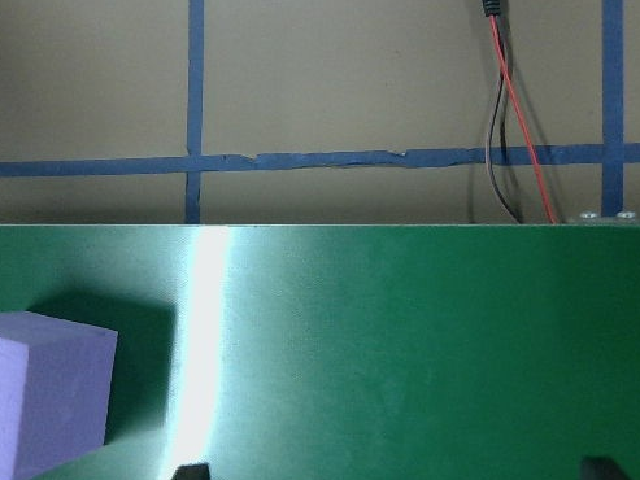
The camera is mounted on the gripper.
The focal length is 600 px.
distance between the purple block at <14, 393> and the spot at pixel <156, 180> - 7 in
the spot at pixel <496, 471> depth (from camera) - 9 in
depth reading for the purple block at <14, 393> - 10 in
estimated 3D distance, the spot at pixel <73, 295> to the spot at pixel <43, 424> - 3 in
closest between the spot at pixel <156, 180> and the spot at pixel <73, 295> - the spot at pixel <73, 295>
the spot at pixel <30, 143> camera range - 16 in
the spot at pixel <596, 147> depth - 12 in
the spot at pixel <43, 424> compared to the spot at pixel <31, 158>, nearer - the spot at pixel <43, 424>
